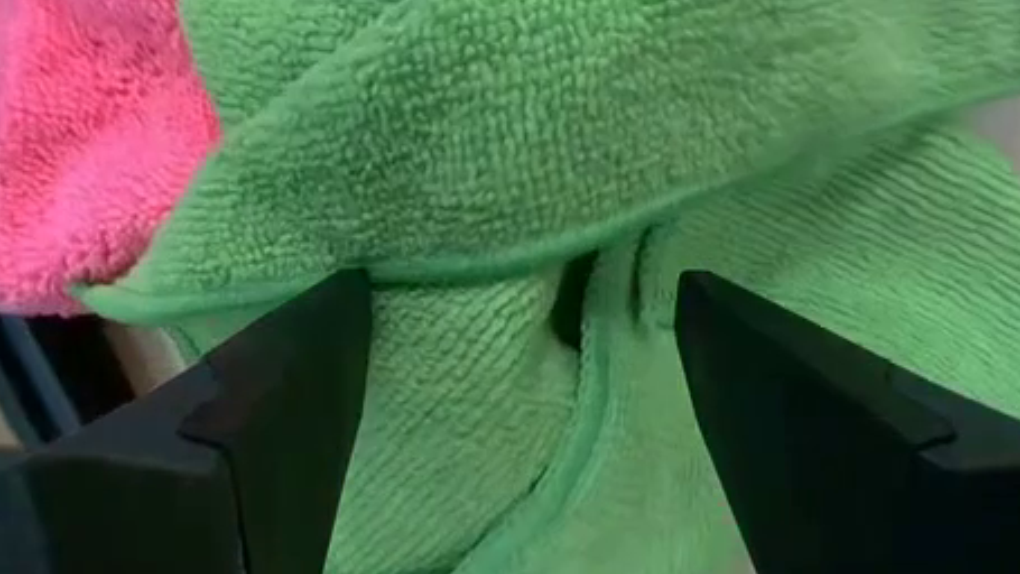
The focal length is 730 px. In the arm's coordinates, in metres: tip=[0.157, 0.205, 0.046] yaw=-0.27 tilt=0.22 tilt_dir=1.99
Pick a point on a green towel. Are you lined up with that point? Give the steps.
Green towel: pixel (642, 63)
Spot straight below the gripper: (534, 298)
Gap right in the image ≈ 0.014 m
Gap up in the image ≈ 0.036 m
Image right, in the arm's axes = (cos(yaw), sin(yaw)) = (cos(-0.27), sin(-0.27)) = (0.964, -0.267)
Image up, in the arm's axes = (-sin(yaw), cos(yaw)) = (0.267, 0.964)
Move = gap right * image right + gap up * image up = 0.014 * (0.964, -0.267) + 0.036 * (0.267, 0.964) = (0.023, 0.031) m
Goal = tip + move = (0.157, 0.205) + (0.023, 0.031) = (0.180, 0.236) m
Length of the move = sqrt(0.023^2 + 0.031^2) = 0.039 m
Lined up (within 0.02 m)? 0.039 >= 0.02, so no
